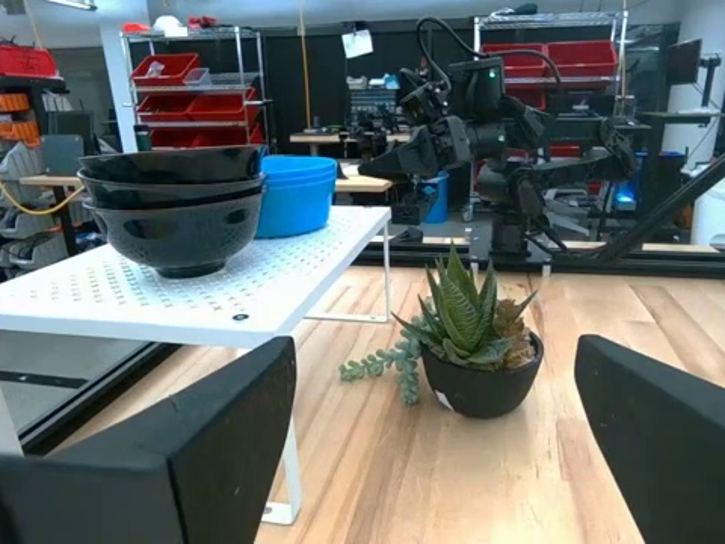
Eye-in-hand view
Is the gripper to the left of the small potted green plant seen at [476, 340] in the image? yes
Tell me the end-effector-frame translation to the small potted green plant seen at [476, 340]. 2.0 in to the right, 4.6 in down, 9.4 in forward
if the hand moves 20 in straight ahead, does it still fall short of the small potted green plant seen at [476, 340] no
